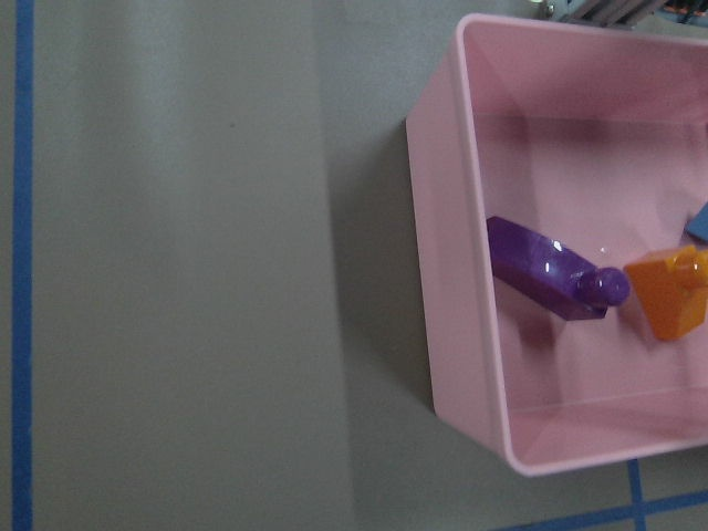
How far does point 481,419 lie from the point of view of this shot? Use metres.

0.272 m

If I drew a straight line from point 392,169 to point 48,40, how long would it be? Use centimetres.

23.6 cm

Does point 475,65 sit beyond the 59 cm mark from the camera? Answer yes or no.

No

